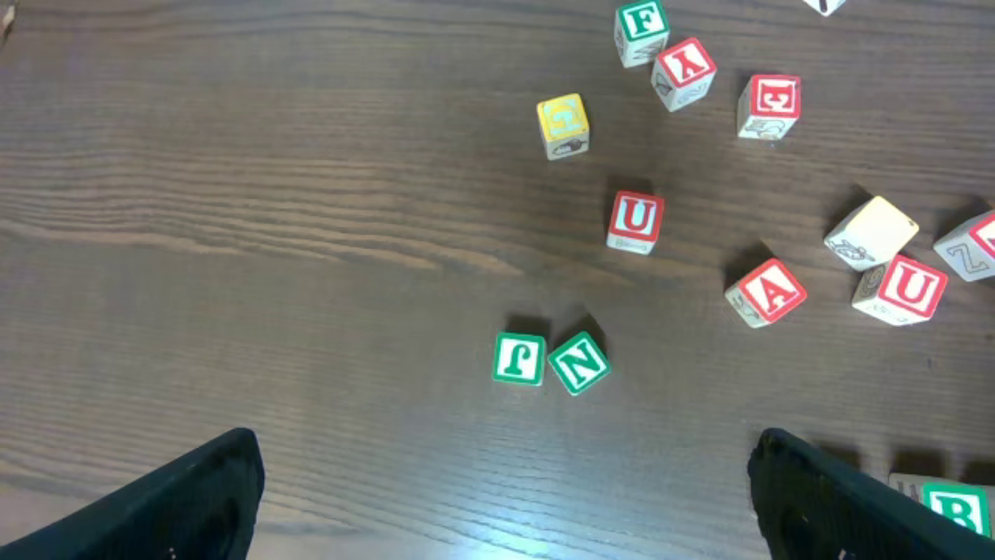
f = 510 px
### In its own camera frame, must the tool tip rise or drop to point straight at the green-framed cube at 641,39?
Up.

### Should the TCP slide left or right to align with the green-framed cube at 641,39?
Right.

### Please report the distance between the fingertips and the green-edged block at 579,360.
0.220 m.

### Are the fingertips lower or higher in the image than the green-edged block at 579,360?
Lower.

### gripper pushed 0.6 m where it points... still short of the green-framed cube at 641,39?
Nope.

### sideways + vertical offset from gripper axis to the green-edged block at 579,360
0.048 m right and 0.107 m down.

